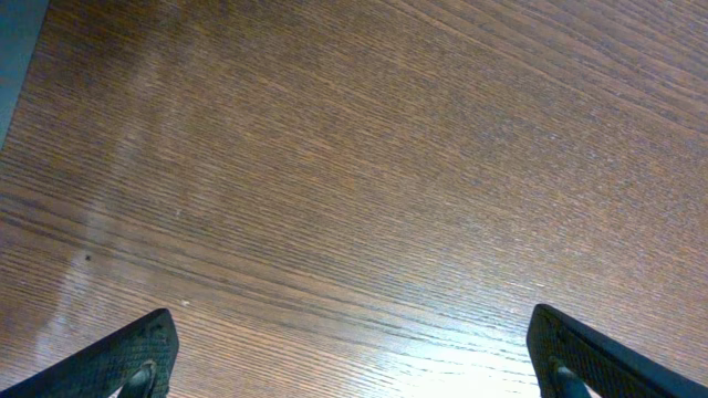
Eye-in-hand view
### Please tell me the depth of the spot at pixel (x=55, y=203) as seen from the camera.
About 17.4cm

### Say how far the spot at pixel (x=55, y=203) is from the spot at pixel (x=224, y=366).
About 11.7cm

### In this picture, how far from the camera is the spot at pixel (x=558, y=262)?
About 19.7cm

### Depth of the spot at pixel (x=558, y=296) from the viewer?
About 20.0cm

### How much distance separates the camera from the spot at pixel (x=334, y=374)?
About 19.5cm

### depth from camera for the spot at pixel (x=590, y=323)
About 20.3cm

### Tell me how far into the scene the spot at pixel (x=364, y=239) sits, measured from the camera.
About 18.8cm

